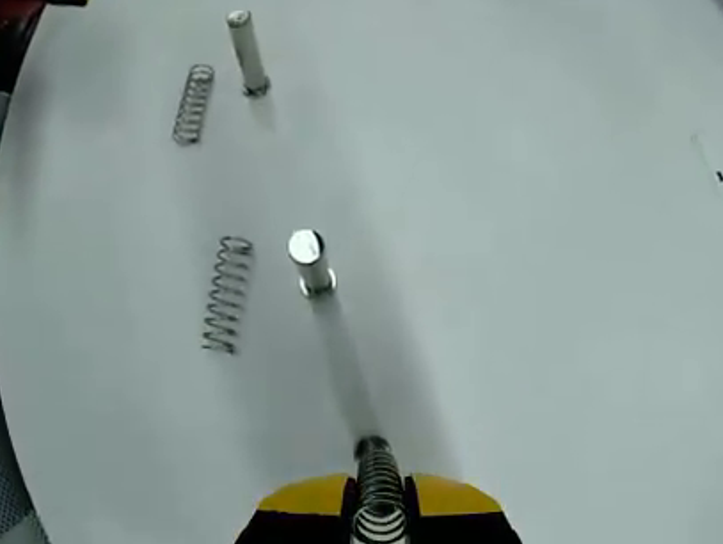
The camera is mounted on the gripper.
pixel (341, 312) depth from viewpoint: 0.168m.
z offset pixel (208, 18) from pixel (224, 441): 0.065m.
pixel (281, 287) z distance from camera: 0.169m.
